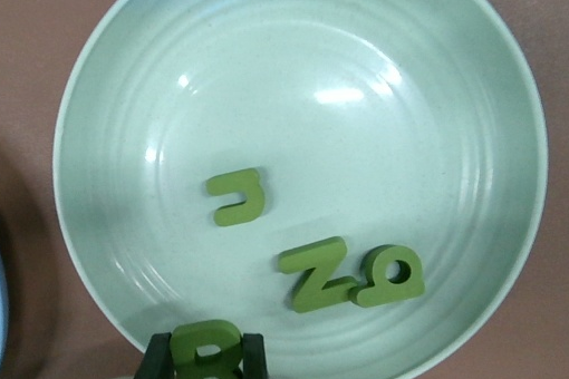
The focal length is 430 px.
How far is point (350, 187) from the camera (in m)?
0.195
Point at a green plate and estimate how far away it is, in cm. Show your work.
Pixel: (456, 96)
Opposite edges: (67, 83), (539, 222)
Apparent size = sqrt((539 - 67)**2 + (222 - 83)**2) = 492 px
Actual size ~ 19.6 cm
Depth = focal length * actual size / apparent size = 430 * 19.6 / 492 = 17.1 cm
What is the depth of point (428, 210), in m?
0.191
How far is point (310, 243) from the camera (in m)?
0.200
